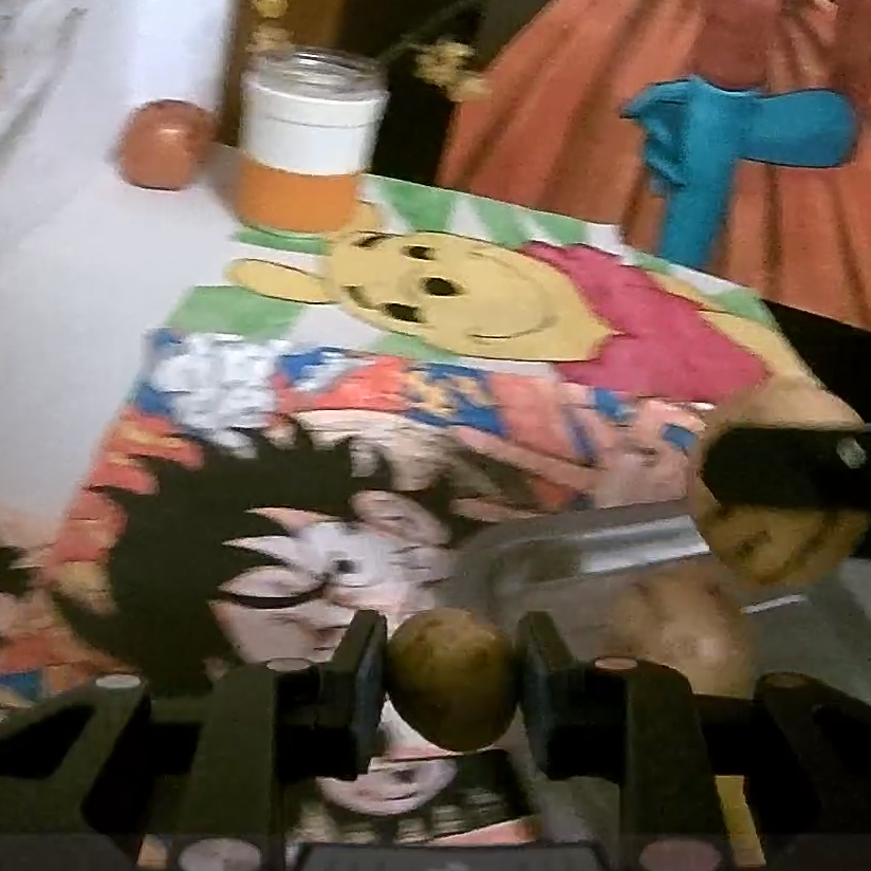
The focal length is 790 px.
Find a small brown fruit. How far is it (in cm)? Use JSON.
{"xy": [451, 670], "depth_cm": 13.3}
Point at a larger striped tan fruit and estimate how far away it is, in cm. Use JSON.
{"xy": [774, 547], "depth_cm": 18.0}
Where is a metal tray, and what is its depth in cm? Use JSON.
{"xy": [856, 632], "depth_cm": 29.5}
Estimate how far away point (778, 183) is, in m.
0.758
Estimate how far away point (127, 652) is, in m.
0.221
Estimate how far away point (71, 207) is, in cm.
43.7
